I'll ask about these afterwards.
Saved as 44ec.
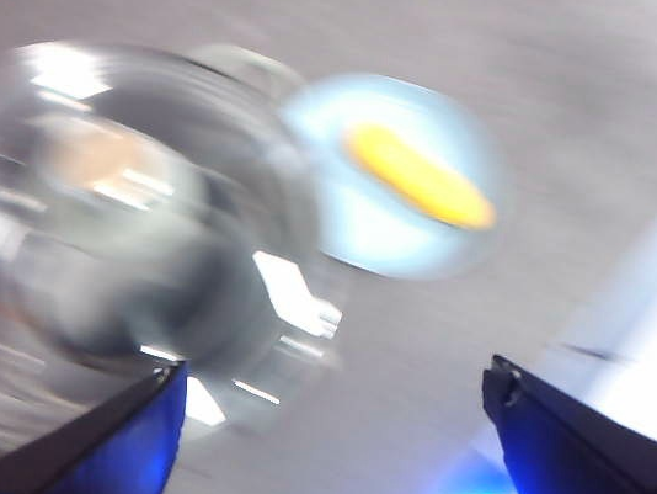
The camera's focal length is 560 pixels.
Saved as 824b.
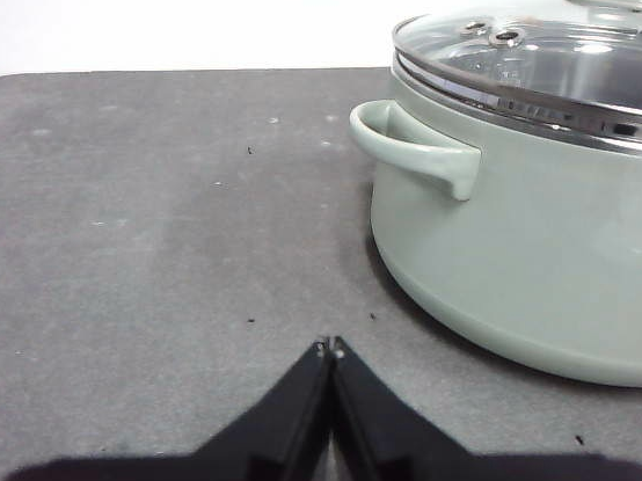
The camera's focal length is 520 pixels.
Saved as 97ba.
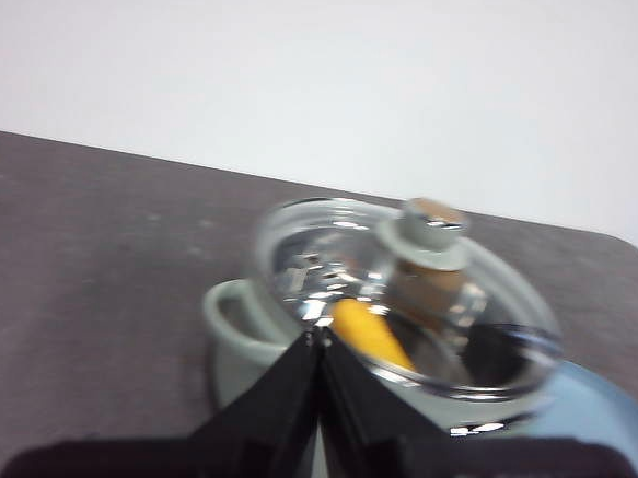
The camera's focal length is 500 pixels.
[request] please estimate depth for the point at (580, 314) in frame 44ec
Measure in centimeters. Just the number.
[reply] 50.1
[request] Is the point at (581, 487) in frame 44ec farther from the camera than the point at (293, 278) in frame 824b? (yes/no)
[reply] no
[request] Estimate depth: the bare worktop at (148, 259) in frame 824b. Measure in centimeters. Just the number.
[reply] 35.5
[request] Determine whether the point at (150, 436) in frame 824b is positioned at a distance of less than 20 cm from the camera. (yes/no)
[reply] no
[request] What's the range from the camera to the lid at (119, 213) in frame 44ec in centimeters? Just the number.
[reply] 28.5
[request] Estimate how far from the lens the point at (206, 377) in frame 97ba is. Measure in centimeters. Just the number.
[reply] 41.1
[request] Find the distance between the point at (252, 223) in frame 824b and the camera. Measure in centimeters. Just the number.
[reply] 39.6
